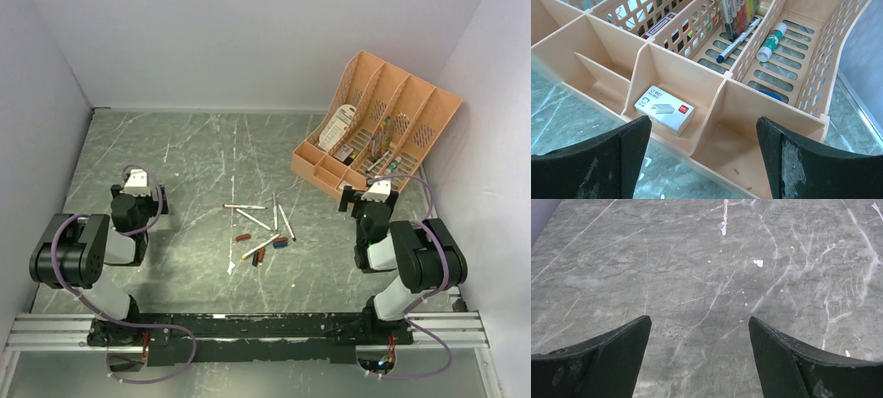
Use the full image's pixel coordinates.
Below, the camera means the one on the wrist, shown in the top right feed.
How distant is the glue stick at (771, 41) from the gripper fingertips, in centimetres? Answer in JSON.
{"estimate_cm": 18.4}
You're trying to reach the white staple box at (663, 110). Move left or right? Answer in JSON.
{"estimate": "left"}
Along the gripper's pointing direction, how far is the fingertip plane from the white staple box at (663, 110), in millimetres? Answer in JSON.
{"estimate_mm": 25}
